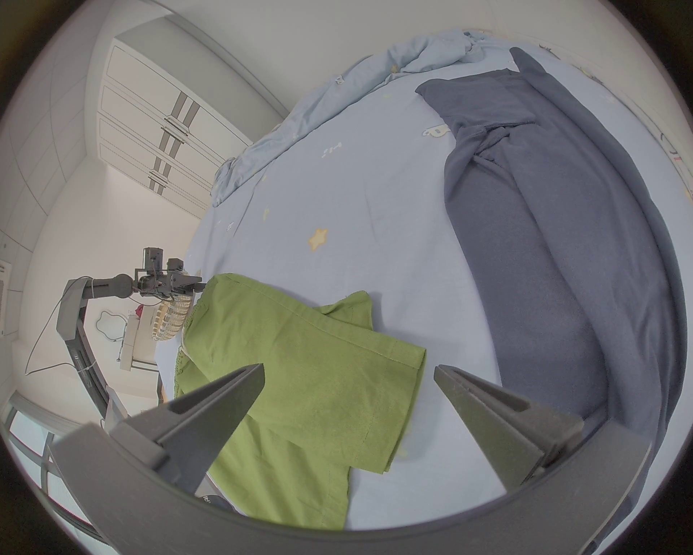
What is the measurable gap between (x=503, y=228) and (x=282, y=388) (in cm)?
24.5

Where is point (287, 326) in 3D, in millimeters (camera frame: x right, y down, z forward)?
(-64, 54, 200)

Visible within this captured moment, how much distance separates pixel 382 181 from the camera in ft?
0.742

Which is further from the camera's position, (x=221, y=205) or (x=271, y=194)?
(x=221, y=205)

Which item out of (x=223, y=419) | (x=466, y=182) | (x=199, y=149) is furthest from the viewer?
(x=199, y=149)

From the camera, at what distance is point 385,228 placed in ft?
0.636

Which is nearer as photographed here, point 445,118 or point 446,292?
point 446,292

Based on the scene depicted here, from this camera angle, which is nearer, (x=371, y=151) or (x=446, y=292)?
(x=446, y=292)

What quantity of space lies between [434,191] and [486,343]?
0.504ft

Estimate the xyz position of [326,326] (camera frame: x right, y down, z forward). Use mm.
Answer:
(-18, 47, 177)

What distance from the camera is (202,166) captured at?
1187 millimetres

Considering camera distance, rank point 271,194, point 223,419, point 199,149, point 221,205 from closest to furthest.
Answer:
point 223,419 → point 271,194 → point 221,205 → point 199,149

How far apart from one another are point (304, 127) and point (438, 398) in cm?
69.9

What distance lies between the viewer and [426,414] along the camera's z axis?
11.0cm

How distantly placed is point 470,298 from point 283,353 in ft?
0.594

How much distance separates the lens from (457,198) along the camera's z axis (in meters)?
0.157

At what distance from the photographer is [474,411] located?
0.052 metres

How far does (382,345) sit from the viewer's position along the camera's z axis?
141mm

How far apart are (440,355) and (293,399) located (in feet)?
0.431

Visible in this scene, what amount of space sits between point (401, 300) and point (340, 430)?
115 millimetres

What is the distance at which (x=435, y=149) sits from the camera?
0.198m

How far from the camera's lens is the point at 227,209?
2.206 ft

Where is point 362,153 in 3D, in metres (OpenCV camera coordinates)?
(0.028, -0.207, 0.280)
